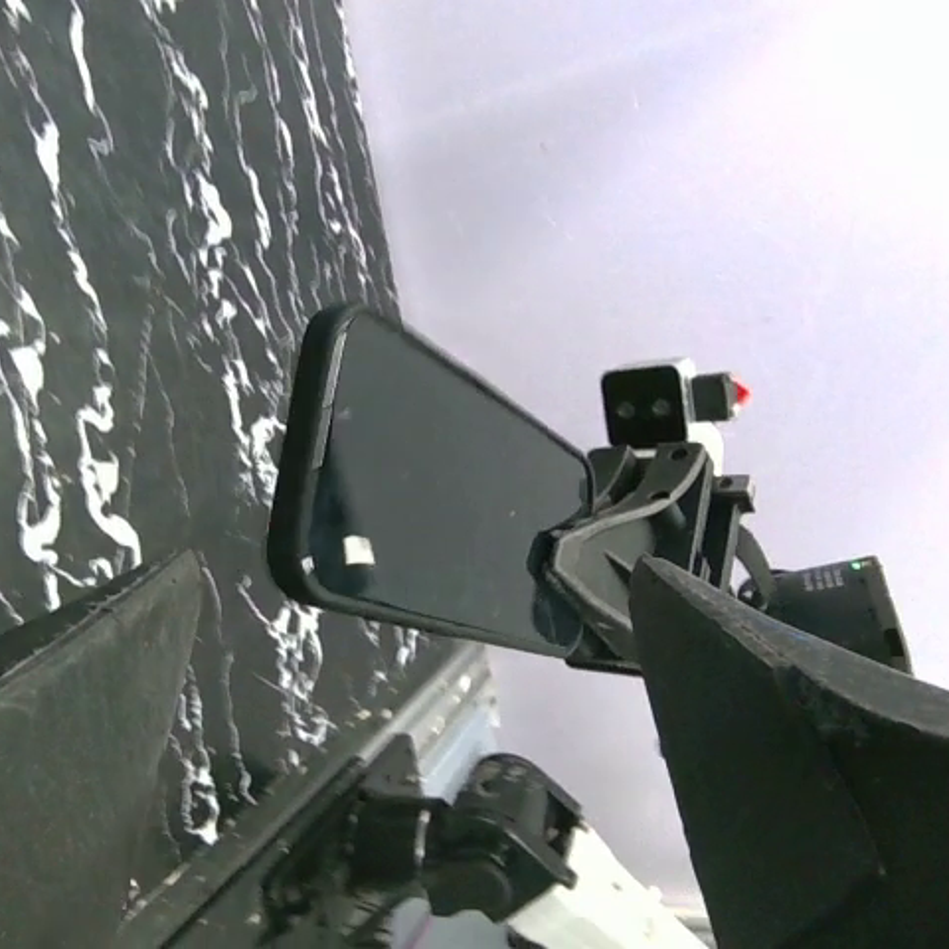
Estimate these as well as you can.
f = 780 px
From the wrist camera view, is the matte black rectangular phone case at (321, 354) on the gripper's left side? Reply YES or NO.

YES

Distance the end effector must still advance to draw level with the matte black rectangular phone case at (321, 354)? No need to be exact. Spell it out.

five centimetres

